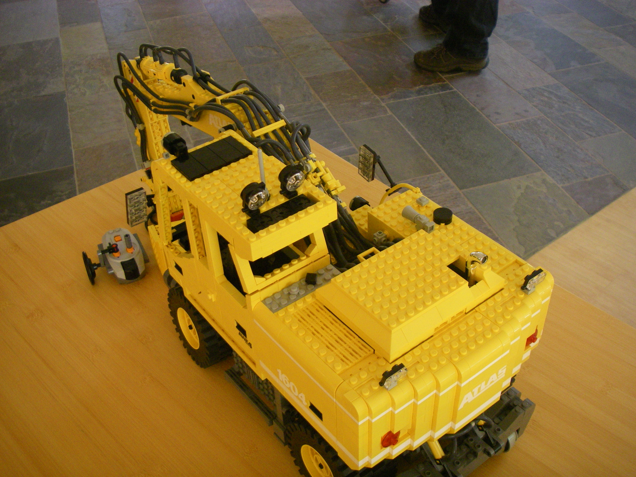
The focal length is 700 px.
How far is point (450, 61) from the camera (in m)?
2.83
